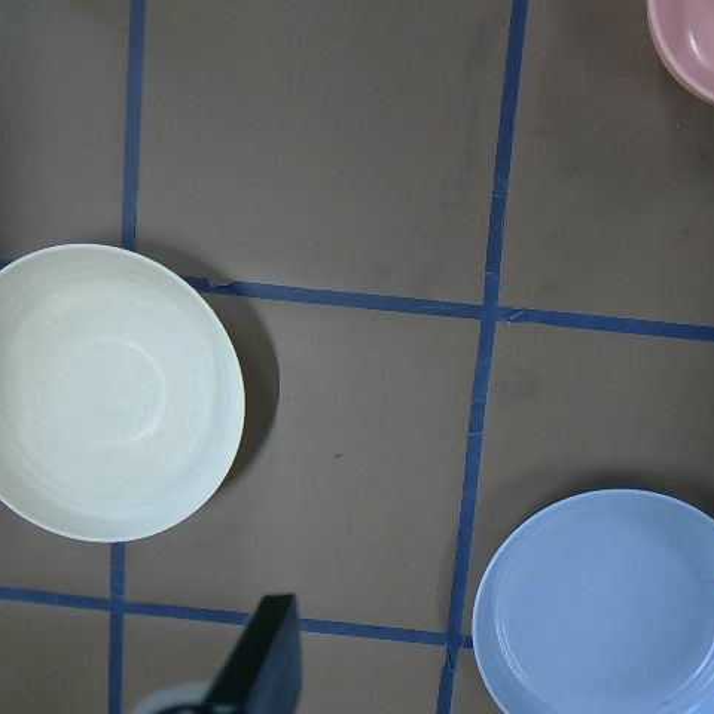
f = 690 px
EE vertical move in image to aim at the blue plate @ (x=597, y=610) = down
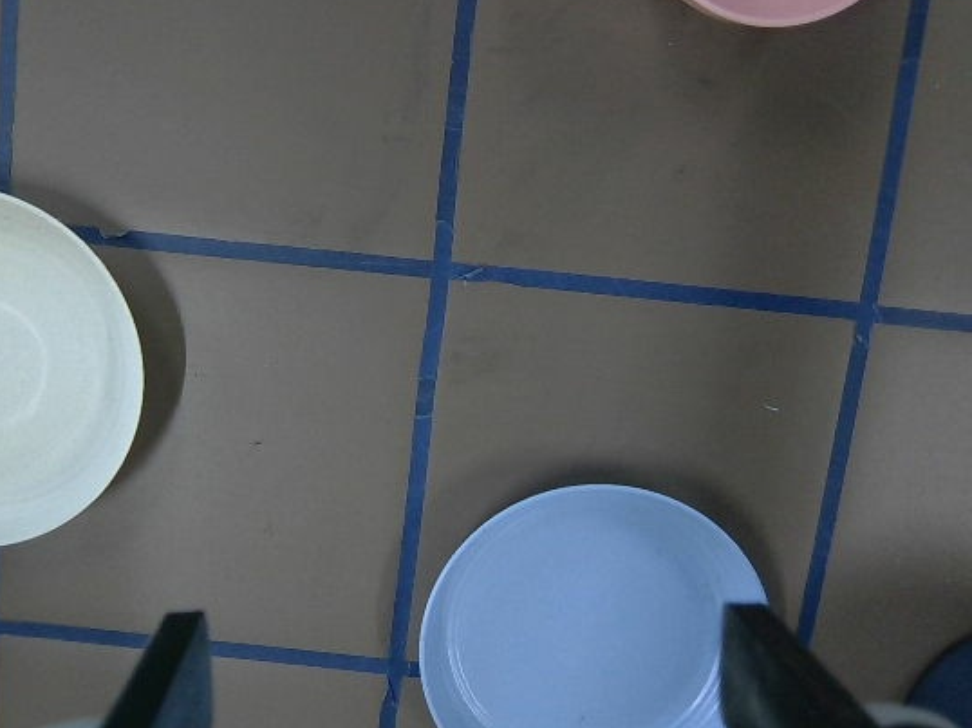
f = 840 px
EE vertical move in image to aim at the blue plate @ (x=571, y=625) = down
